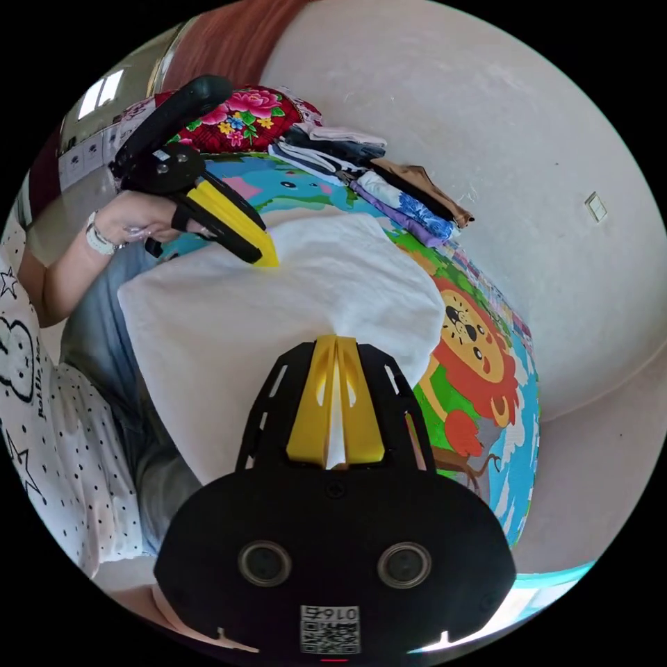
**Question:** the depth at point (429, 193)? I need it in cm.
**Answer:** Approximately 53.8 cm.

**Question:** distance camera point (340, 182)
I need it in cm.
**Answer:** 63.7 cm from the camera.

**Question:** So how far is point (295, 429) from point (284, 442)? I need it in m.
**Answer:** About 0.006 m.

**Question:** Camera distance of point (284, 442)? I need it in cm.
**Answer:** I'd say 6.2 cm.

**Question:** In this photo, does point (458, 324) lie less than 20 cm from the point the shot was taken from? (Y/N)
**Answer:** N

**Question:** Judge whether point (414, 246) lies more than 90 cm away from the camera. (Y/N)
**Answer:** N

